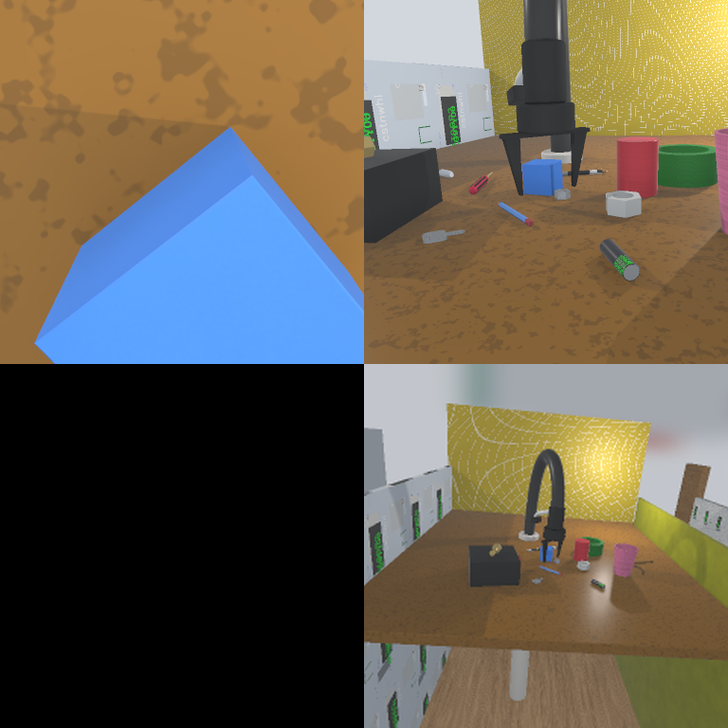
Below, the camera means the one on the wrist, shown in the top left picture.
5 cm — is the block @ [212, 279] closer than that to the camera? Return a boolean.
False
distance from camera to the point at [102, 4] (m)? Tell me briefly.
The estimated depth of the point at [102, 4] from the camera is 0.122 m.
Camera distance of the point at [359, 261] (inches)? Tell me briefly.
The range from the camera to the point at [359, 261] is 5.4 in.
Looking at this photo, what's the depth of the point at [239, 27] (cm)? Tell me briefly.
The point at [239, 27] is at a depth of 12.3 cm.
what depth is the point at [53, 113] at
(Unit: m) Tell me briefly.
In this image, the depth of the point at [53, 113] is roughly 0.128 m.
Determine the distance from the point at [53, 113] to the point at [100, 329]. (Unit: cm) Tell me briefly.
The distance from the point at [53, 113] to the point at [100, 329] is 5.5 cm.
